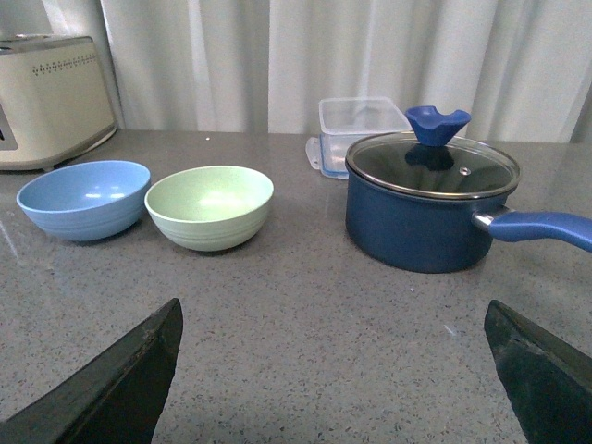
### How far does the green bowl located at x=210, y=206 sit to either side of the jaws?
11.4 cm left

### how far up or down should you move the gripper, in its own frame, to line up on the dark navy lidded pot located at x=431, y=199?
6.6 cm down

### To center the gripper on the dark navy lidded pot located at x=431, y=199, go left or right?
Right

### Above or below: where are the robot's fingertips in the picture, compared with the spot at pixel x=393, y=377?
Above

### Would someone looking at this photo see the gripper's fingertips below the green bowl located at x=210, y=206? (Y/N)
Y

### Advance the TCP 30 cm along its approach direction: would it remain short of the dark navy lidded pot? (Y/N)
N

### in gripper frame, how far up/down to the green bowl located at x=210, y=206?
13.4 cm down

